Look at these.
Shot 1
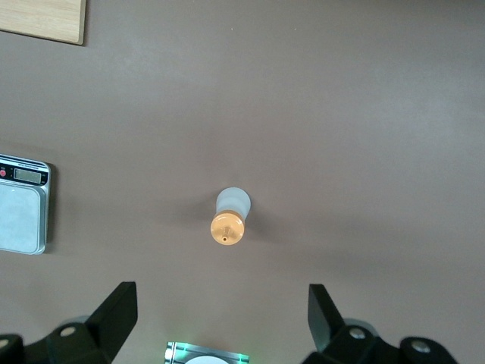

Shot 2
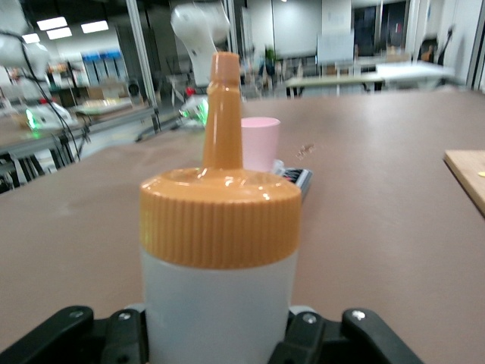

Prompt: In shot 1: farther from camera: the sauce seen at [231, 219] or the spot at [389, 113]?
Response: The spot at [389, 113]

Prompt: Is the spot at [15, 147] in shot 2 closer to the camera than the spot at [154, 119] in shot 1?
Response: No

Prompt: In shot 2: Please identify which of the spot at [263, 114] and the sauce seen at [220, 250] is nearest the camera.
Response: The sauce seen at [220, 250]

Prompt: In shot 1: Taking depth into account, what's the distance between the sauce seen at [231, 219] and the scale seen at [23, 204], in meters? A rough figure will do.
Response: Approx. 0.45 metres

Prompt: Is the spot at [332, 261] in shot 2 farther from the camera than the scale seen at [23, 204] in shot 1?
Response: No

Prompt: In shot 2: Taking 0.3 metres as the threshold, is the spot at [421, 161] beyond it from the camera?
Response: Yes

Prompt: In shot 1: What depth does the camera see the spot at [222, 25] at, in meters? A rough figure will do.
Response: Approx. 0.55 metres

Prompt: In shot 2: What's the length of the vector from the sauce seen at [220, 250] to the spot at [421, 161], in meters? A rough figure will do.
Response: Approx. 0.62 metres

